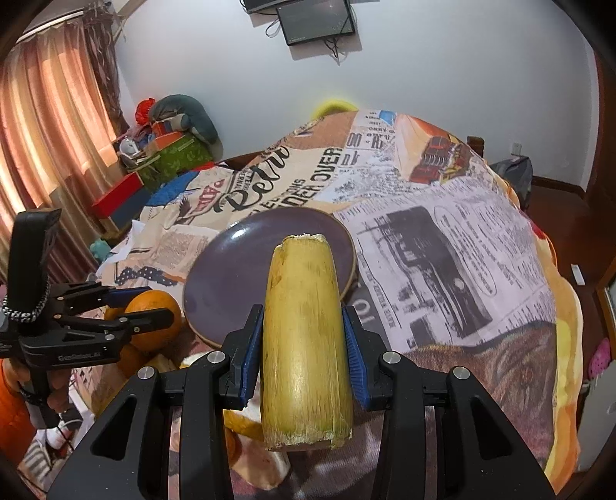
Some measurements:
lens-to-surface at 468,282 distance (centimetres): 19.3
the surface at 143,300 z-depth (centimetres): 17.7
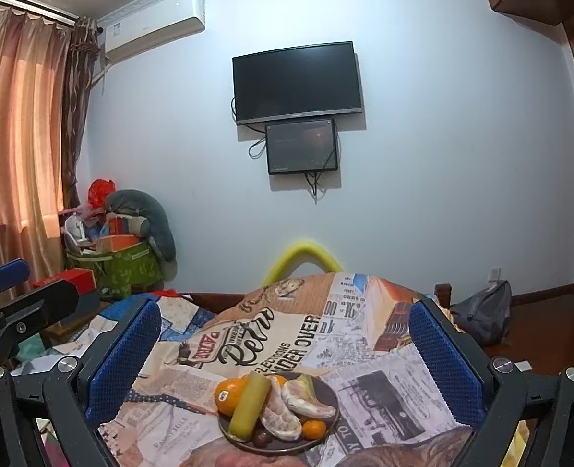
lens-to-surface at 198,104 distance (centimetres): 171.0
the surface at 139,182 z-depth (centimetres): 188.3
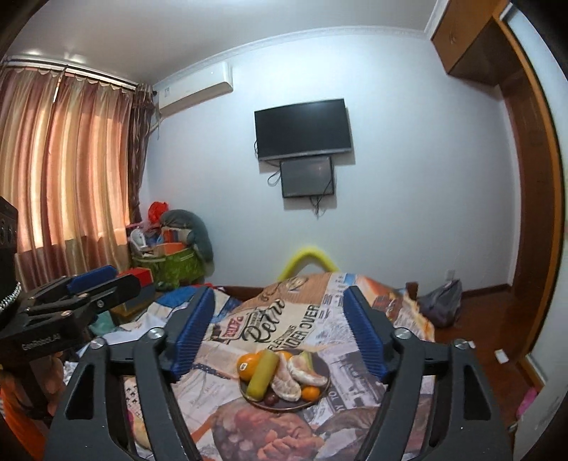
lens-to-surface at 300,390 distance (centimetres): 33.5
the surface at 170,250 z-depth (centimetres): 164.8
